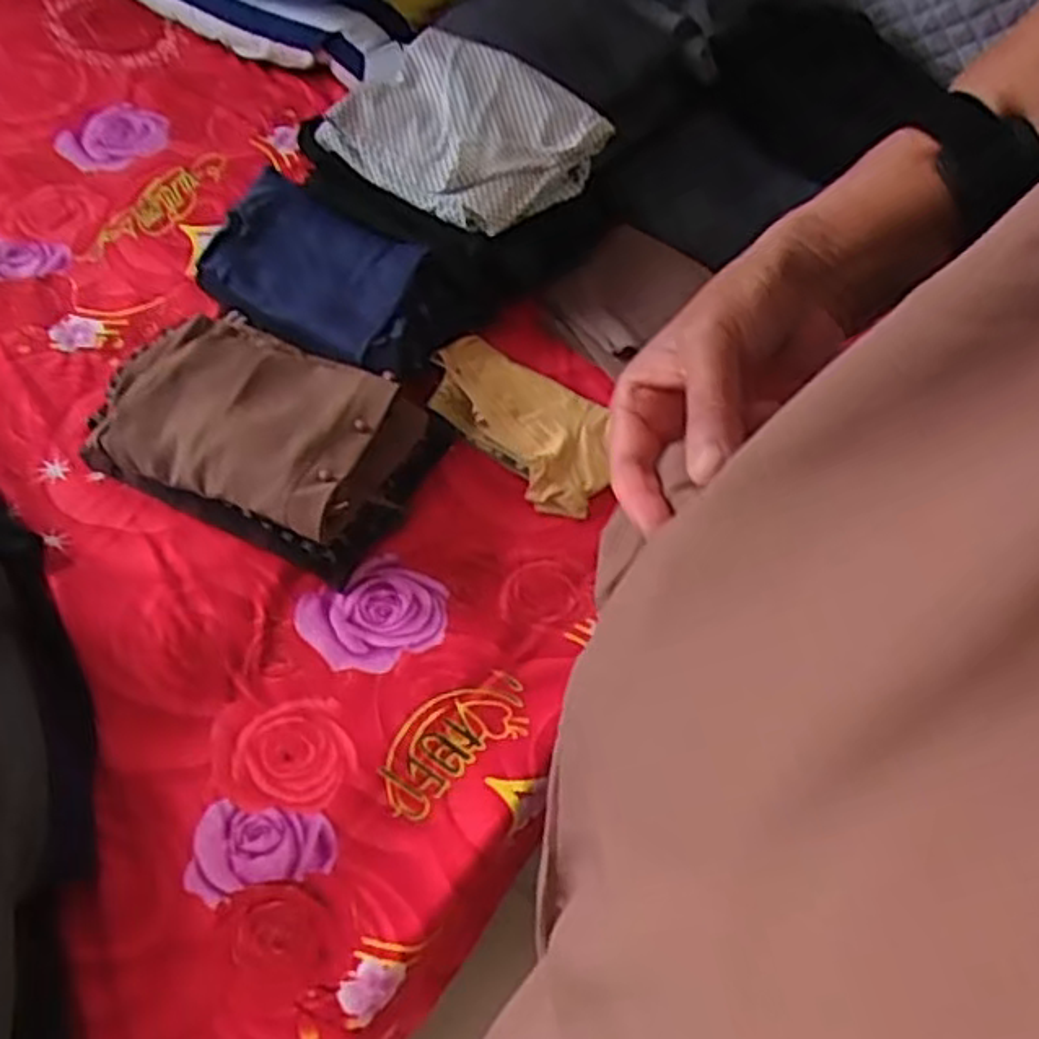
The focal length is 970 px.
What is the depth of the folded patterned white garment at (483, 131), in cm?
106.2
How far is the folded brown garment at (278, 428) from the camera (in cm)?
95.5
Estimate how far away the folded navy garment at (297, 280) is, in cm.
106.0
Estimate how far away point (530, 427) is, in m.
0.99
